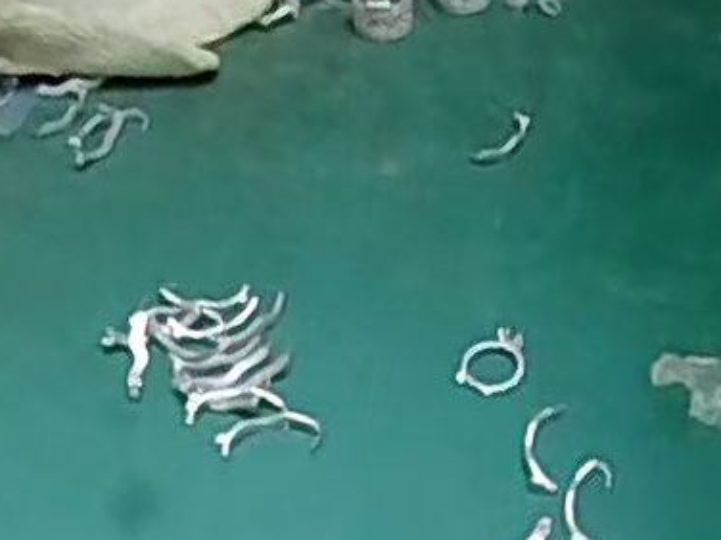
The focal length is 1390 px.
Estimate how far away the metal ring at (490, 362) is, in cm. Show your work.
Opposite edges: (455, 369), (526, 369)
Actual size ≈ 2.4 cm
Size in pixels = 526 − 455 = 71 px
Distance = focal length × actual size / size in pixels = 1390 × 2.4 / 71 = 47.0 cm
